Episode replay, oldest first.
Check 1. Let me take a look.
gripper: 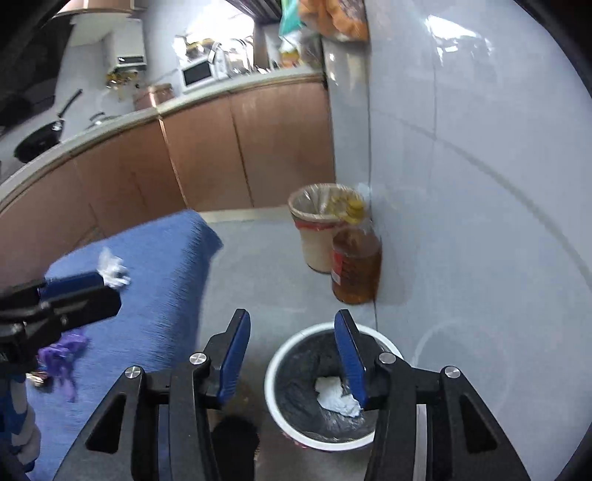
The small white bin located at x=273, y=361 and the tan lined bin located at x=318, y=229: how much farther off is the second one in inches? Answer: 14.3 inches, approximately.
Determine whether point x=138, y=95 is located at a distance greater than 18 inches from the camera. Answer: yes
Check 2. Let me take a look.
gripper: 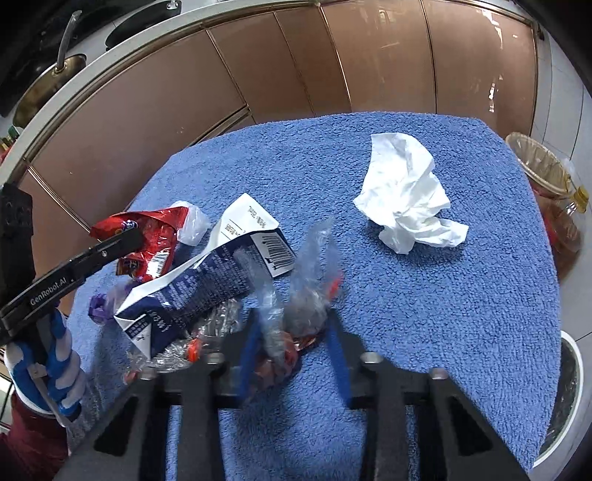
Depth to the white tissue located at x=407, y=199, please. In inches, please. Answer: It's 4.4 inches away.
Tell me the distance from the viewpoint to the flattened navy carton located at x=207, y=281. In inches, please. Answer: It's roughly 5.4 inches from the lens.
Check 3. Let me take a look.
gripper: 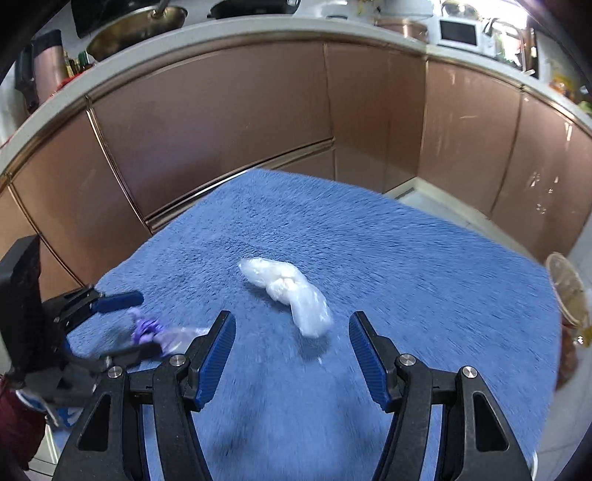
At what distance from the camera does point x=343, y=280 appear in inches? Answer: Somewhere near 8.7 inches.
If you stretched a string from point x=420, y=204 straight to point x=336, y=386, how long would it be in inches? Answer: 43.7 inches or so.
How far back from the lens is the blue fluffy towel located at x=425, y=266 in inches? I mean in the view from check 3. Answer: Approximately 8.4 inches.
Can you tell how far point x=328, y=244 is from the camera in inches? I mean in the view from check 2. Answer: Somewhere near 6.0 inches.
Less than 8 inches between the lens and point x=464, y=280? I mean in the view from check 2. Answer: yes
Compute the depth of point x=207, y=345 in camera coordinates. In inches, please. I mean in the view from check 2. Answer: It's about 4.9 inches away.
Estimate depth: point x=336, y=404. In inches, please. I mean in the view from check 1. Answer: Close to 18.3 inches.
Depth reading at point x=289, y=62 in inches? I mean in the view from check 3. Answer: It's about 15.6 inches away.
